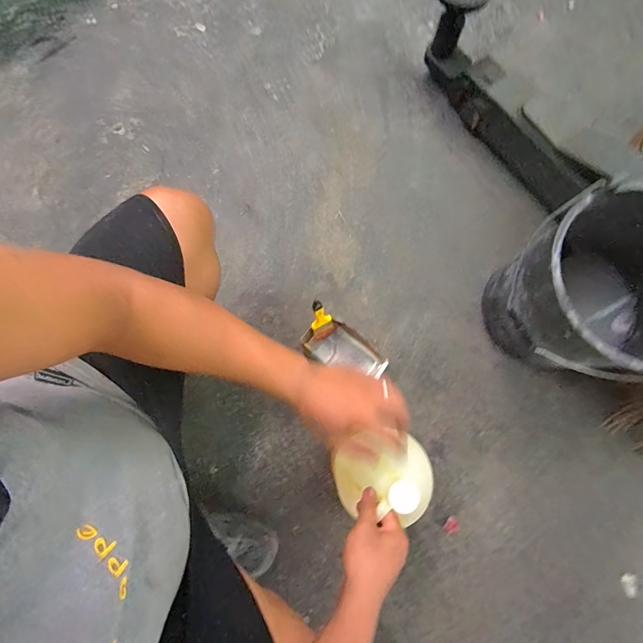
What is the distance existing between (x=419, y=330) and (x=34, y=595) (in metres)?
0.729

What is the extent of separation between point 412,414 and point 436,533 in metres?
0.250

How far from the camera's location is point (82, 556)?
237 millimetres

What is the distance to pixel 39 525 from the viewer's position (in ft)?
0.722

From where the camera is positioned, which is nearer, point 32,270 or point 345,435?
point 32,270

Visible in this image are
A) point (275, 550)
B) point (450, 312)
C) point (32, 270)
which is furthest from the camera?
point (450, 312)

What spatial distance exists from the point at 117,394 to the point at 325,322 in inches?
15.88

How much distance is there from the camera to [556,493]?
0.743 metres

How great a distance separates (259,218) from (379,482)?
0.636m

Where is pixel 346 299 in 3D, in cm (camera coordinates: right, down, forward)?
(5.8, -5.3, 81.4)

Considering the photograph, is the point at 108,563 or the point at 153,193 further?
the point at 153,193

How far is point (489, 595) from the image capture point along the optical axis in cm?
71.2

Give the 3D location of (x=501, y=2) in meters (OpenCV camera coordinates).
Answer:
(0.495, -0.877, 0.954)

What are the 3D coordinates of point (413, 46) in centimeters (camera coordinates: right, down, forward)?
(25.0, -74.7, 94.4)

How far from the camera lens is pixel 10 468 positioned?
0.222 meters

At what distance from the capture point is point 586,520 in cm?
74.1

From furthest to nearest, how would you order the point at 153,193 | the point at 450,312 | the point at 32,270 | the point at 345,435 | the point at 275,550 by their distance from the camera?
the point at 450,312, the point at 275,550, the point at 153,193, the point at 345,435, the point at 32,270

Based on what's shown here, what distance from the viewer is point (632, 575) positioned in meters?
0.727

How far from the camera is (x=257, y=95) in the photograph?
0.913 m

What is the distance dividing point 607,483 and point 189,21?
154.0cm

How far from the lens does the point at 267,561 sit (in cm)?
68.8

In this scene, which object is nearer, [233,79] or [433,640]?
[433,640]

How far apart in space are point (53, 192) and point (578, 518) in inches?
56.01
